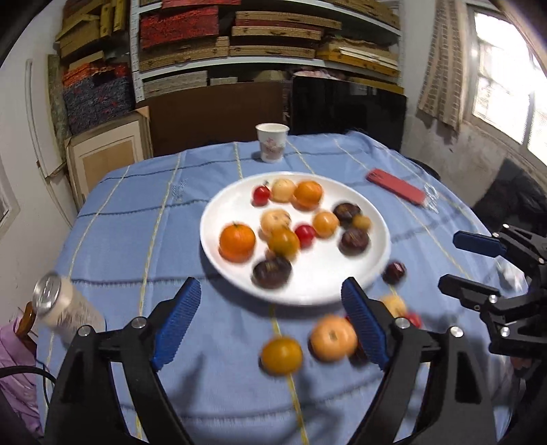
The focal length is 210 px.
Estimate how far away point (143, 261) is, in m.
0.255
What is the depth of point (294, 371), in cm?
16.3
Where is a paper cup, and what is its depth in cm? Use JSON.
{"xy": [272, 142], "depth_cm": 44.3}
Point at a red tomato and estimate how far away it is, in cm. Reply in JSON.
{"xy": [261, 195], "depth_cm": 33.0}
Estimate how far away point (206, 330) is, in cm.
19.3
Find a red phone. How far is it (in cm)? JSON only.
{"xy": [395, 185], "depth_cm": 41.1}
